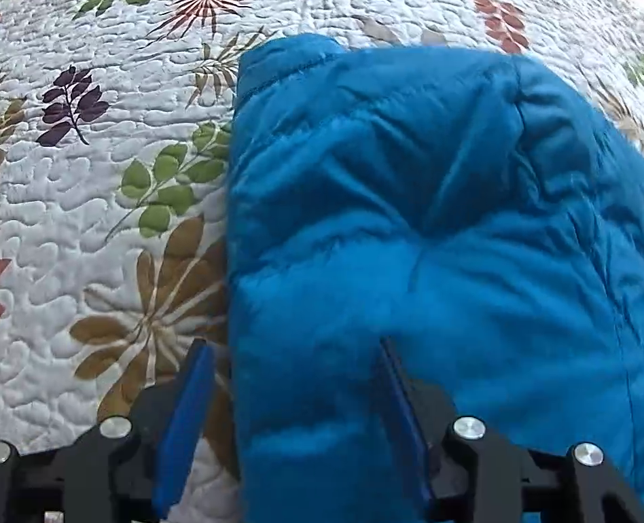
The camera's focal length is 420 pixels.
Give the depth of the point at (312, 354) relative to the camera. 142 mm or so.
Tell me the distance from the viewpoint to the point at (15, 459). About 61 mm from the camera.
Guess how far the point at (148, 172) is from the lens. Roughly 231 mm.
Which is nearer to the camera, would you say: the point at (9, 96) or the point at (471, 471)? That would be the point at (471, 471).
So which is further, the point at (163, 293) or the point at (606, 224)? the point at (163, 293)
